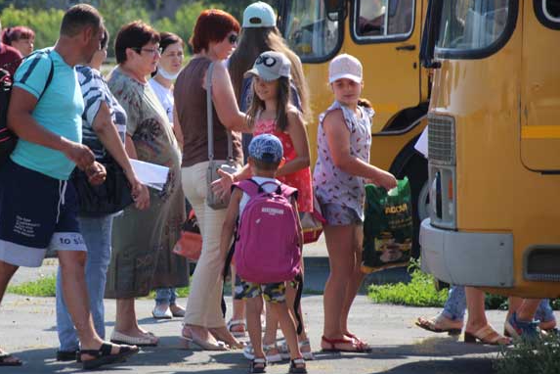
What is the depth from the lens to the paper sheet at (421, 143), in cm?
1586.7
